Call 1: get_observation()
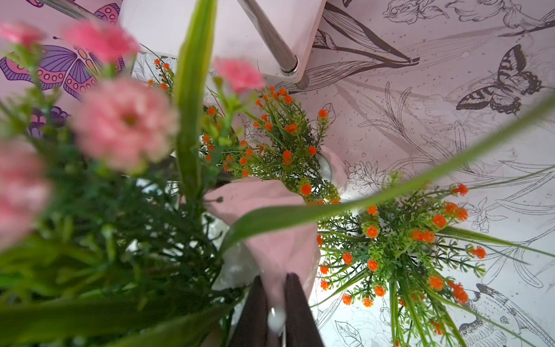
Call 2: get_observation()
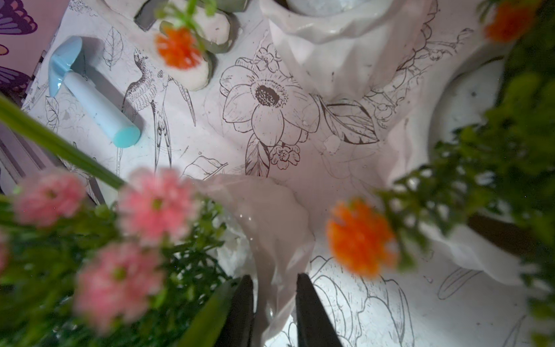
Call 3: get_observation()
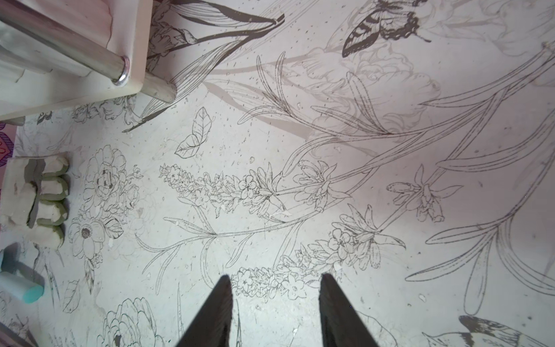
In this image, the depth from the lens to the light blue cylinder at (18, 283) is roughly 15.0 inches.
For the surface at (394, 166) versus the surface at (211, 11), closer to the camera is the surface at (394, 166).
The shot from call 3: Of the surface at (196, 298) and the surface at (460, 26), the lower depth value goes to the surface at (460, 26).
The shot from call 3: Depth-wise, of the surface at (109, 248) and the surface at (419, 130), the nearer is the surface at (419, 130).
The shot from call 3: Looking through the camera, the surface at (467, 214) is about 6.2 inches away.
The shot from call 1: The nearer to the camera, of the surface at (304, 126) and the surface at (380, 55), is the surface at (304, 126).
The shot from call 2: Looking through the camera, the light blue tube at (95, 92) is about 8.9 inches away.
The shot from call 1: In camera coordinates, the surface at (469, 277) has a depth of 11.2 inches.
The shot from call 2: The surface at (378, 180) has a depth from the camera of 6.1 inches.
